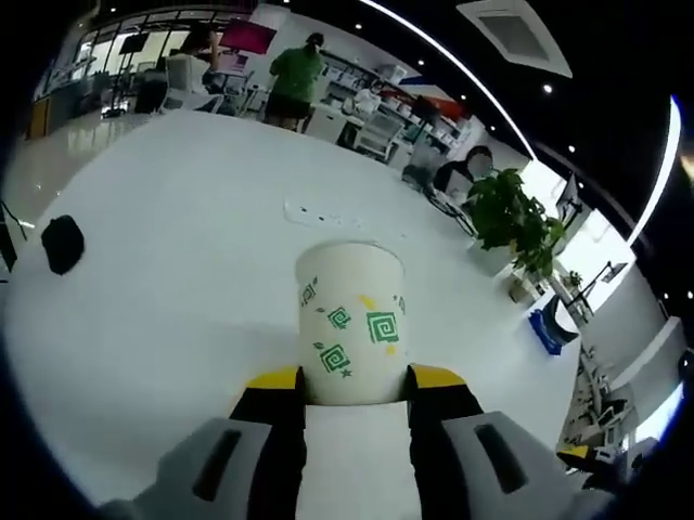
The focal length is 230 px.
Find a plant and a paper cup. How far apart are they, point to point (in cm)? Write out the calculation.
Plant: pixel (510, 219), depth ≈ 51.4 cm
Paper cup: pixel (352, 330), depth ≈ 9.4 cm
Offset in the image plane ≈ 45.4 cm
Depth offset = 51.4 - 9.4 = 42.0 cm
Straight-line distance = √(offset in the image plane² + depth offset²) = √(45.4² + 42.0²) = 61.8 cm
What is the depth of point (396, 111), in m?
4.314
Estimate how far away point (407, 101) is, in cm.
427.2
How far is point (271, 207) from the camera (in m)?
0.348
